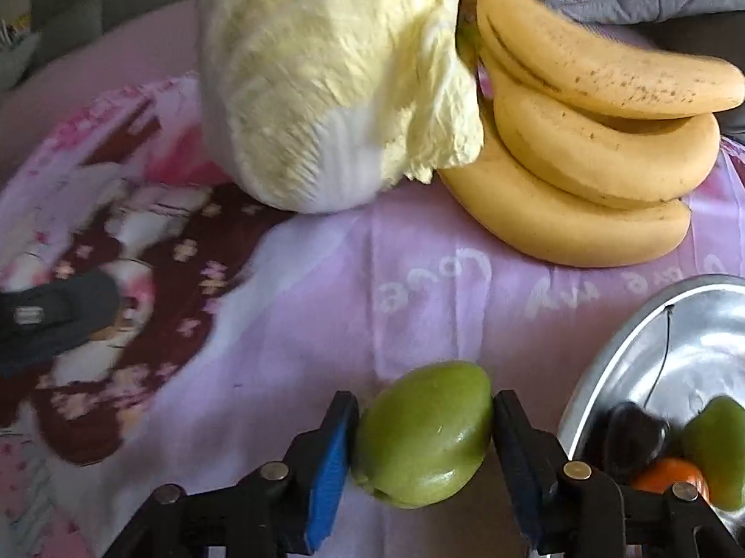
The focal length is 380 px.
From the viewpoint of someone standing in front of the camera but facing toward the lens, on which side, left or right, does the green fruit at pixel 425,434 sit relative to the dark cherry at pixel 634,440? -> Right
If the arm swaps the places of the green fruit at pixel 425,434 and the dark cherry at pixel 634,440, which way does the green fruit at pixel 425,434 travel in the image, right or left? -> Right
